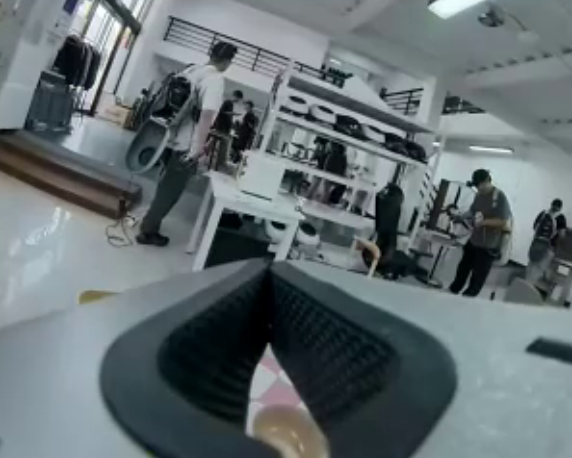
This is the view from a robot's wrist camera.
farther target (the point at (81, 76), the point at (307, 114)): The point at (81, 76).
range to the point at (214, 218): 1.73 meters.
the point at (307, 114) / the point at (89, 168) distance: 2.38 meters.
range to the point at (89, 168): 2.68 meters.
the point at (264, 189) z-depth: 1.97 meters.
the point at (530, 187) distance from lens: 5.06 meters.
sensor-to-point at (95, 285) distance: 1.67 meters.
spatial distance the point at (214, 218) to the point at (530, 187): 6.36 meters.
